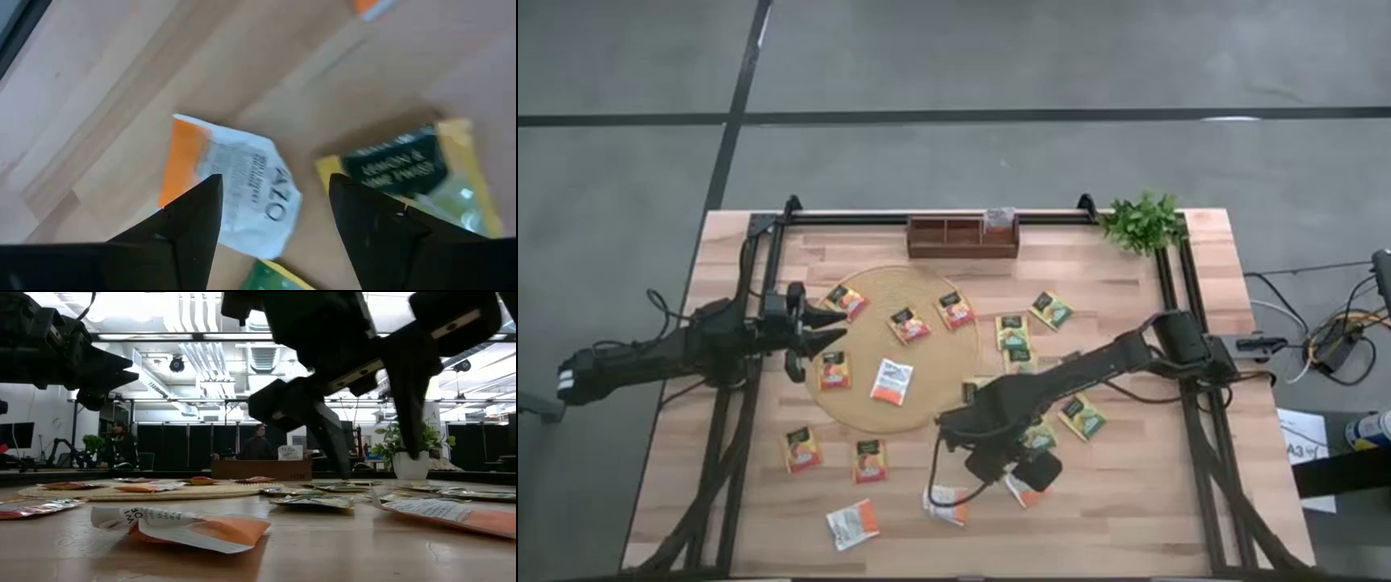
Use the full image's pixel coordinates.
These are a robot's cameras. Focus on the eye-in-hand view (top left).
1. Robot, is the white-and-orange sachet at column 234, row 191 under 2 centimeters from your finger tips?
no
